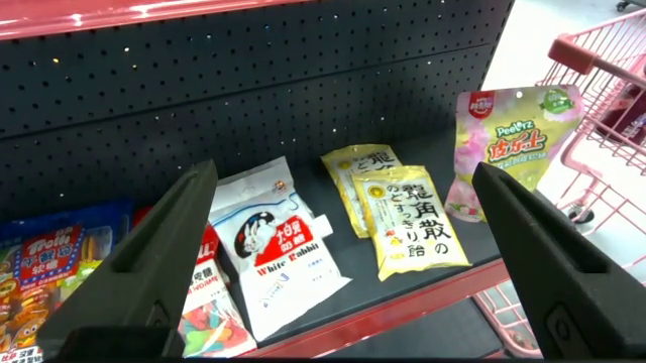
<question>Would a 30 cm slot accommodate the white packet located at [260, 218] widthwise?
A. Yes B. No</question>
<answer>A</answer>
